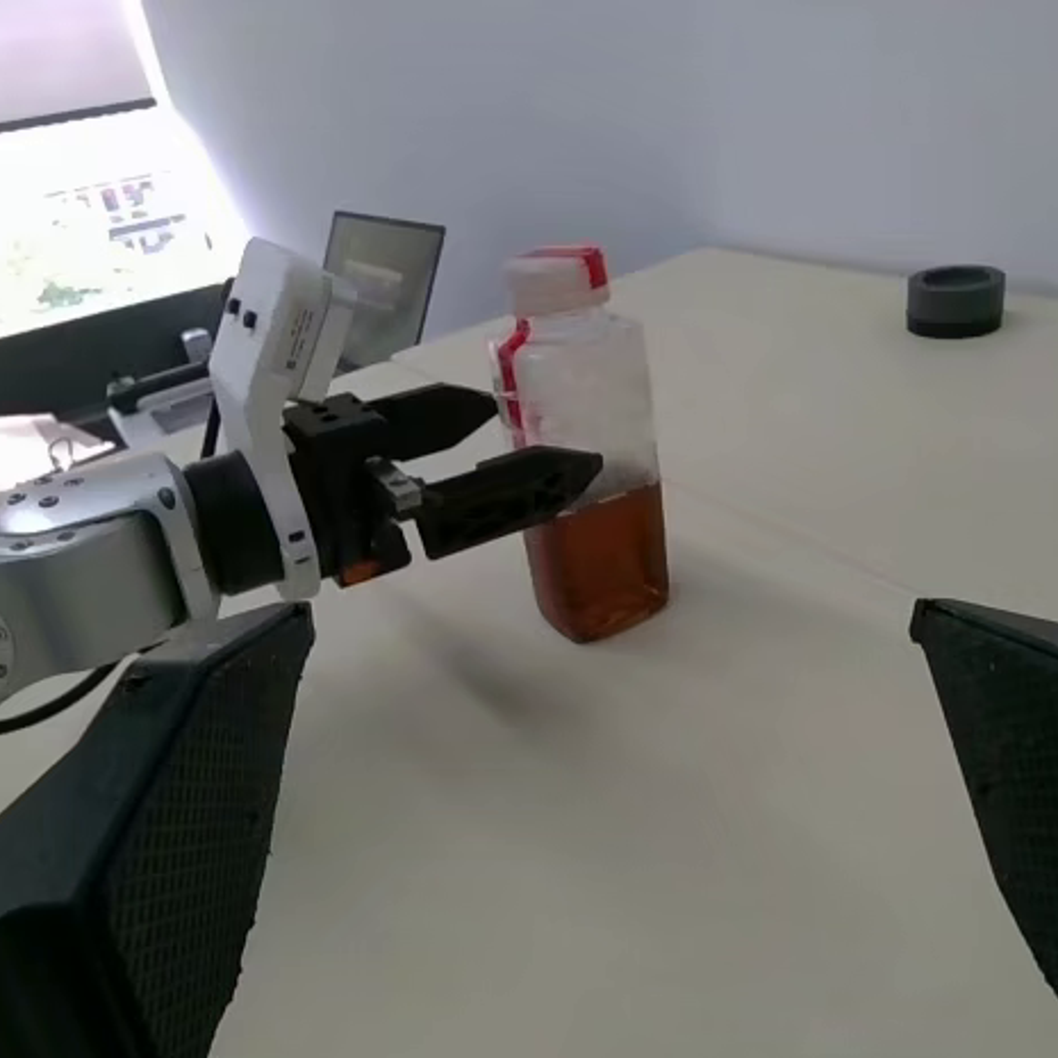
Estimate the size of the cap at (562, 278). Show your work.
Physical span ≈ 3.5 cm
Edges: (509, 287), (606, 271)
Span in the image = √((606 − 509)² + (287 − 271)²) = 98 px
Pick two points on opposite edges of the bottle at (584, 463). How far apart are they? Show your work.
Physical span ≈ 16.0 cm
Edges: (551, 250), (611, 634)
Span in the image = √((611 − 551)² + (634 − 250)²) = 389 px
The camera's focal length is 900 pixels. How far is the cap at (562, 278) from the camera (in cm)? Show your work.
Distance from the camera = focal length × physical span ÷ span in the image = 900 × 3.5 ÷ 98 = 32.1 cm
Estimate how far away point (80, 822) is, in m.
0.060
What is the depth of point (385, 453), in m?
0.320
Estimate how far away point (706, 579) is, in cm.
40.5
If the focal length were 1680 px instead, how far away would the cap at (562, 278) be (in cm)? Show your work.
Distance from the camera = focal length × physical span ÷ span in the image = 1680 × 3.5 ÷ 98 = 60.0 cm
